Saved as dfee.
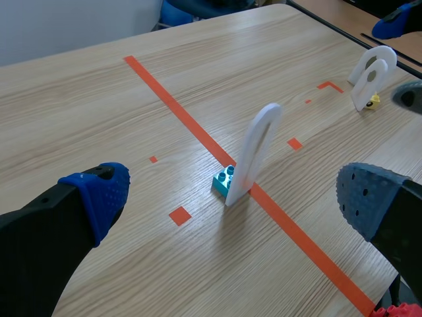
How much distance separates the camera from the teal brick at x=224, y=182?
Maybe 327 mm.

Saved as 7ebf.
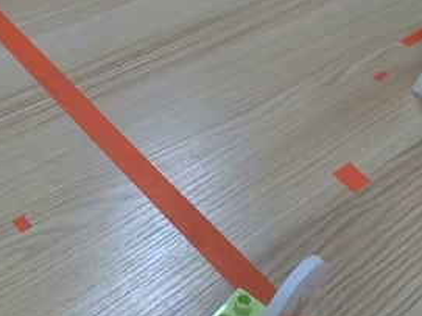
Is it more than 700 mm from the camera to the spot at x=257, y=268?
no

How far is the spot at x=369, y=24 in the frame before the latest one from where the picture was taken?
Around 735 mm.

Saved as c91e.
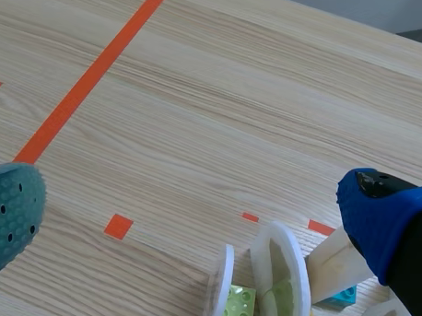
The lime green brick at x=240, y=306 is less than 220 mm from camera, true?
no

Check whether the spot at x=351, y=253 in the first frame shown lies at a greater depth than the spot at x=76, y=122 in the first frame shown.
no

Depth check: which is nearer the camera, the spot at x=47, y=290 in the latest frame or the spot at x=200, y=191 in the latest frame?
The spot at x=47, y=290 in the latest frame is closest.

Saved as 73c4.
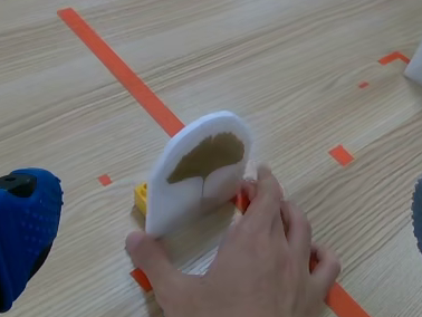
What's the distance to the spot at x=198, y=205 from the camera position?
330 mm from the camera.

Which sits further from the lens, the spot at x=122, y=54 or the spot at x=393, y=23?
The spot at x=393, y=23, I'd say.

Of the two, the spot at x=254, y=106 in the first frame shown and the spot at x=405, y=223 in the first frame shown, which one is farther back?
The spot at x=254, y=106 in the first frame shown, it's more distant.

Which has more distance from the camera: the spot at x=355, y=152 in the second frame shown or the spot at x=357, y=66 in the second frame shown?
The spot at x=357, y=66 in the second frame shown is the more distant one.

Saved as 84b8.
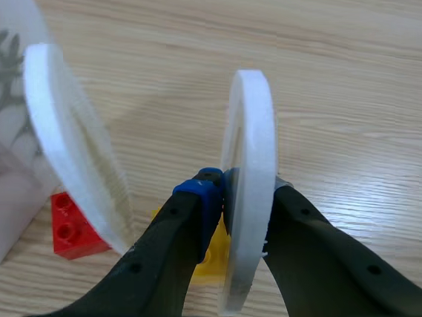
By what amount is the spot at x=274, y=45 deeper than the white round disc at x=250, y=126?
My estimate is 174 mm.

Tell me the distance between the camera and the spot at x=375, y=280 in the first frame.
About 294 mm from the camera.

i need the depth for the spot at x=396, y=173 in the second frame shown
Looks like 431 mm.

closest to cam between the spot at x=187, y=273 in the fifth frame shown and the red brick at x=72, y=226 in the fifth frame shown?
The closer one is the spot at x=187, y=273 in the fifth frame shown.

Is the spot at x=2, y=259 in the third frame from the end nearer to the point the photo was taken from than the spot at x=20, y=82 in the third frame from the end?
yes

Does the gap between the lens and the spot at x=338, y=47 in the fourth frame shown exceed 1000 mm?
no

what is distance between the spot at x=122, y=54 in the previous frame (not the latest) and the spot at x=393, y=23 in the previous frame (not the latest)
It comes to 367 mm.

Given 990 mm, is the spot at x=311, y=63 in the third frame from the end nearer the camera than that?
yes

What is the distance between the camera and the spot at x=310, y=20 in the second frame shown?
539 mm from the camera.

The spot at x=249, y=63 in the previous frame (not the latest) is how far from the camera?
I'd estimate 486 mm.

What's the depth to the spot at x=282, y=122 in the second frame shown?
About 447 mm from the camera.

